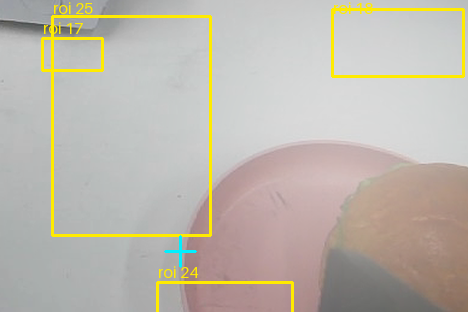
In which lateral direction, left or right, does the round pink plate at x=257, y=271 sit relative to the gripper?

right

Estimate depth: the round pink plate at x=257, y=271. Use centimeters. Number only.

38.5

